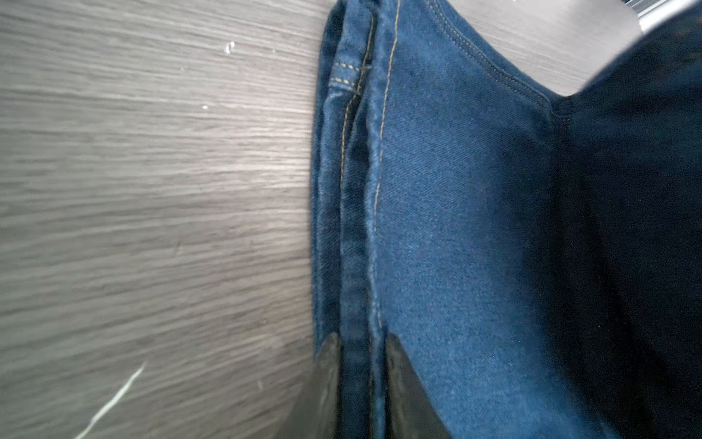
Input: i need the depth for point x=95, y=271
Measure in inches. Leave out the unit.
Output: 2.9
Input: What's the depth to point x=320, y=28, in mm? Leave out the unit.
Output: 121
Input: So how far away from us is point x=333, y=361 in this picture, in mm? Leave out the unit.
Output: 78
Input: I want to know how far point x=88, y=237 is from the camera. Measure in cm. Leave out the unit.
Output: 7.5
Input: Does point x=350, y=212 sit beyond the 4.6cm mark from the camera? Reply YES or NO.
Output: YES
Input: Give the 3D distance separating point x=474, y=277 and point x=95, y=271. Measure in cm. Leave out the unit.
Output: 14.3
